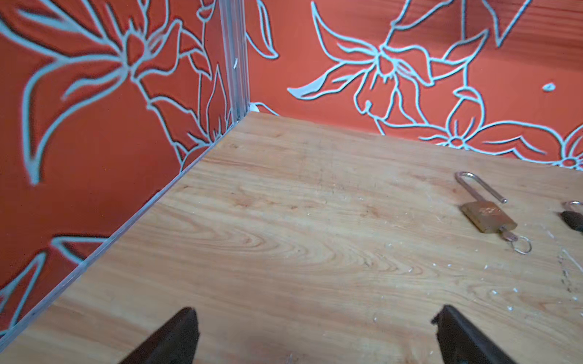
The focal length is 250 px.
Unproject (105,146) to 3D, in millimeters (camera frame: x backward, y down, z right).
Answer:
(-327, -41, -225)

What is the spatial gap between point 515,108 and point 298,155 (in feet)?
1.46

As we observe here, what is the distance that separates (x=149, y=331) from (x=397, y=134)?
0.54 meters

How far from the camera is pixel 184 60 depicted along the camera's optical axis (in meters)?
0.43

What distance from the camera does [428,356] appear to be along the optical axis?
8.16 inches

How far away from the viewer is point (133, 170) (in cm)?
37.3

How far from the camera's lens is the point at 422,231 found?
318mm

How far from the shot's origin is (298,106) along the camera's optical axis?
58.3 cm

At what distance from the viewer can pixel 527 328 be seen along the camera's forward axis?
0.733ft

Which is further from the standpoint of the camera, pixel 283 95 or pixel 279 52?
pixel 283 95

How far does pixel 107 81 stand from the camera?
31.4 cm

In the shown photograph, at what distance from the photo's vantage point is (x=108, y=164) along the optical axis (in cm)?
33.5

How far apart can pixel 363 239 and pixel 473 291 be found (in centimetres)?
12.8

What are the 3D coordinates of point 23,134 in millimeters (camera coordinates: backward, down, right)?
(-251, -40, -242)

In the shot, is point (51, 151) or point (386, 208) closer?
point (51, 151)

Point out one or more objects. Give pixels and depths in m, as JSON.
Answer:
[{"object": "key", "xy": [508, 237], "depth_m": 0.304}]

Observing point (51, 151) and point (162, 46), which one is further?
point (162, 46)
